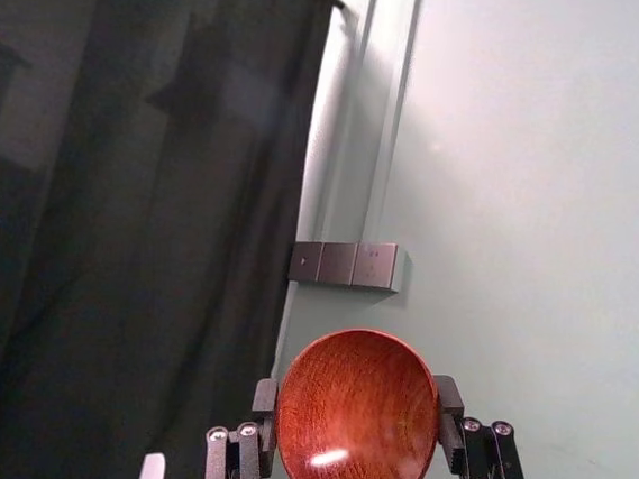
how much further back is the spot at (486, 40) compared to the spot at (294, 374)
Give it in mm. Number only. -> 694
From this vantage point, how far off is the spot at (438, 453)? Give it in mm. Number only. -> 707
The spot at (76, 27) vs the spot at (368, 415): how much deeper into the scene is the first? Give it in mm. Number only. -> 599
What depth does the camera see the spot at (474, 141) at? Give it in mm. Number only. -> 816
